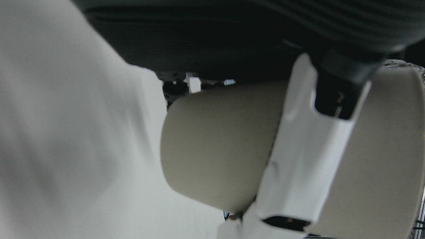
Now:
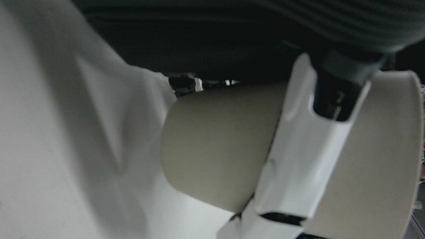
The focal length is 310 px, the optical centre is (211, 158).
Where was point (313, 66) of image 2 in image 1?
on the gripper
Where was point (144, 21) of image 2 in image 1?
on the gripper
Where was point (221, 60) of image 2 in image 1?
on the gripper
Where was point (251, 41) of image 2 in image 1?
on the gripper
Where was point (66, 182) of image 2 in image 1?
out of view
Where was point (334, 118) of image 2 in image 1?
moved
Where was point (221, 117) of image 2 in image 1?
moved
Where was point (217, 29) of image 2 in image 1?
on the gripper
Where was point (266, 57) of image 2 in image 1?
on the gripper
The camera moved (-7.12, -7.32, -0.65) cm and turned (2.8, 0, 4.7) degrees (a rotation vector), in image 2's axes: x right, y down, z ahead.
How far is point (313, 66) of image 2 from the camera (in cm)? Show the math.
In image 1: it moves with the camera, so can't triangulate
Estimated depth: about 7.2 cm
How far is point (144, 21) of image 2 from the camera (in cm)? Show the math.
In image 1: it moves with the camera, so can't triangulate
Estimated depth: about 7.6 cm
